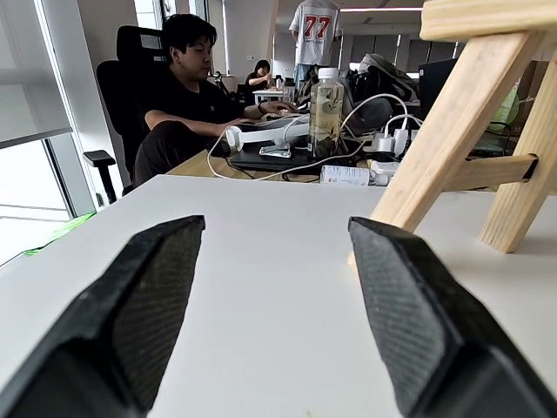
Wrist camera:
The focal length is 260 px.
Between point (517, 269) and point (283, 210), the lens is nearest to point (517, 269).
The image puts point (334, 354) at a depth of 19.8 centimeters.
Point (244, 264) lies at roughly 30.1 centimeters from the camera.
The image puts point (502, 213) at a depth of 30.7 centimeters.
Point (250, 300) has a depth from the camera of 24.9 centimeters.
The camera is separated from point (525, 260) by 29.9 centimeters.
